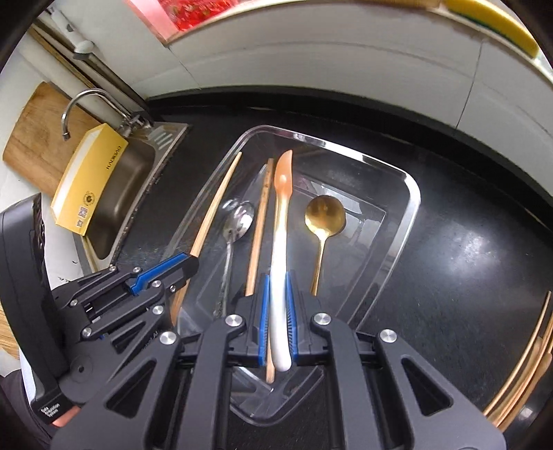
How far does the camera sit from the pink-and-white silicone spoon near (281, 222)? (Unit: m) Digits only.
0.141
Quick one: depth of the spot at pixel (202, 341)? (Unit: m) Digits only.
0.065
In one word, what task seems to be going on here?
Sorting
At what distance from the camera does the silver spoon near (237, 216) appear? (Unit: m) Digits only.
0.254
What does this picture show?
A black gripper reaches over a clear plastic bin of spoons and sticks on a dark countertop, with a sink off to the left.
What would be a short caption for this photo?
Gripper over a bin of utensils
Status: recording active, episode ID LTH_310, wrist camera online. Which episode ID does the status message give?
The episode ID is LTH_310.
